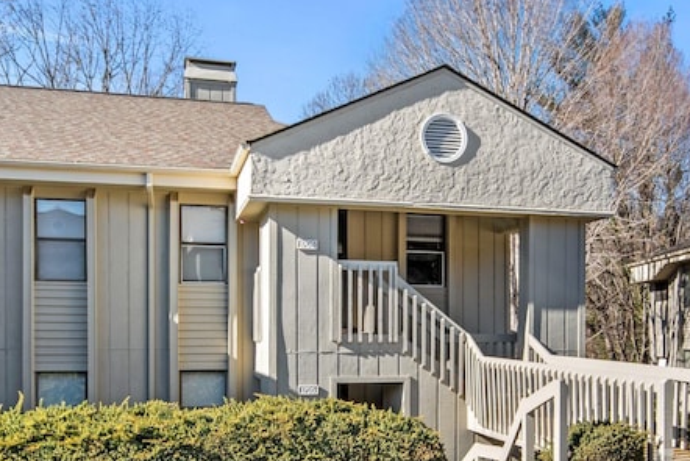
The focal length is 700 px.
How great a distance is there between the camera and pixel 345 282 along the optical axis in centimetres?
983

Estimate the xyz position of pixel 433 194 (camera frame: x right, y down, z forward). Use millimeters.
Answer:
(1210, -498, 9628)

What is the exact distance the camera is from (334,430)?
21.4 feet

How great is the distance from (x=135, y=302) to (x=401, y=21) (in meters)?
13.2

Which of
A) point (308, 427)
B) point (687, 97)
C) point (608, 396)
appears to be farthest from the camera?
point (687, 97)

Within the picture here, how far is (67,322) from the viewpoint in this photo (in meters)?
9.91

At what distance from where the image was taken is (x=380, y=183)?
9419 mm

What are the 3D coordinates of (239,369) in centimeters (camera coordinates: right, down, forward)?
(-157, 207, 1037)

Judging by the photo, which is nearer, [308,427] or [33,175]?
[308,427]

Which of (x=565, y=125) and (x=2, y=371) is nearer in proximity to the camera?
(x=2, y=371)

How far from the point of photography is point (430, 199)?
31.6ft

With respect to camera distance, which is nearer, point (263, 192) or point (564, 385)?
point (564, 385)

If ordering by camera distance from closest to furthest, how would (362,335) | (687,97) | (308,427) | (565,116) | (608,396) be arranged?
(308,427)
(608,396)
(362,335)
(565,116)
(687,97)

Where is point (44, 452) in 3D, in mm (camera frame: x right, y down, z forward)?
(-2535, 1868, 5826)

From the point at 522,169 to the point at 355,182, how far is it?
2474 mm

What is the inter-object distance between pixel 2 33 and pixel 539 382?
73.2 feet

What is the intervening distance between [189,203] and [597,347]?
18805mm

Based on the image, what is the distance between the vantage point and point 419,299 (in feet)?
31.9

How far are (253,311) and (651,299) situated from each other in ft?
45.1

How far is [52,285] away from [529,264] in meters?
6.89

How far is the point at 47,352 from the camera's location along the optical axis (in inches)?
387

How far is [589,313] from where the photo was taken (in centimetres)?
2344

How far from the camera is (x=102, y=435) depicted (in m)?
5.98
